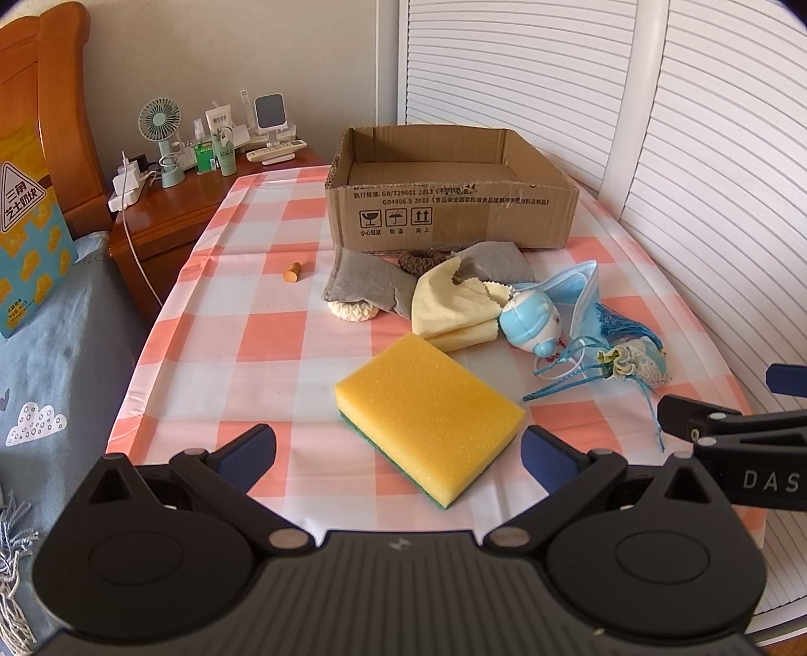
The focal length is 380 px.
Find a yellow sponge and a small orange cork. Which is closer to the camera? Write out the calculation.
Yellow sponge: at (433, 418), depth ≈ 20.9 cm
Small orange cork: at (292, 274), depth ≈ 34.2 cm
Compare the depths: 20.9 < 34.2
Closer: yellow sponge
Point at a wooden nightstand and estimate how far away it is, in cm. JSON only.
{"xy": [166, 222], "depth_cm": 56.2}
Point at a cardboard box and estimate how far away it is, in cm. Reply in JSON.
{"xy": [402, 187], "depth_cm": 31.7}
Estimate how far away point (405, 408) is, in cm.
21.4
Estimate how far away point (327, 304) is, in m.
0.326
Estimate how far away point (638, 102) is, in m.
0.363
